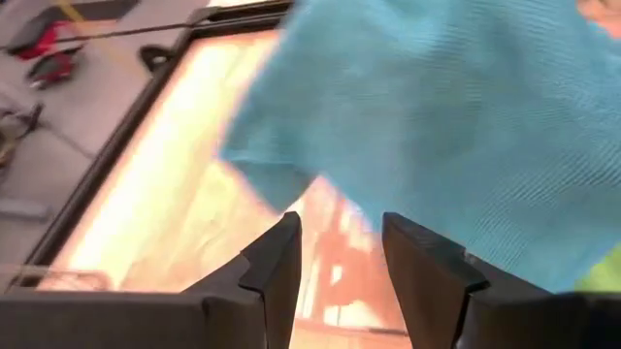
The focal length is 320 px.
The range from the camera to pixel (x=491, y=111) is 0.137 m.
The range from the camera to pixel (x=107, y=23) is 3.317 m.
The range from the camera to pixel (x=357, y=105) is 0.149 m.
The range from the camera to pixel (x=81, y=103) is 2.483 m.
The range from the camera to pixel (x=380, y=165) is 0.157 m.
